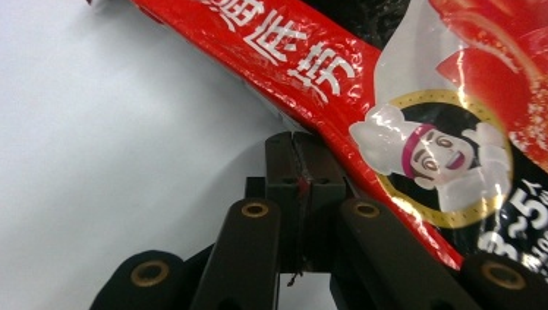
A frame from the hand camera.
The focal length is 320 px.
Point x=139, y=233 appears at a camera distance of 4 inches.
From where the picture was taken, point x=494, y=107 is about 4 inches away.
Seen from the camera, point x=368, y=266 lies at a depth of 2 inches.
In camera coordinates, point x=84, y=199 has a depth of 4 inches.
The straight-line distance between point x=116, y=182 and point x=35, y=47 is 3 inches.
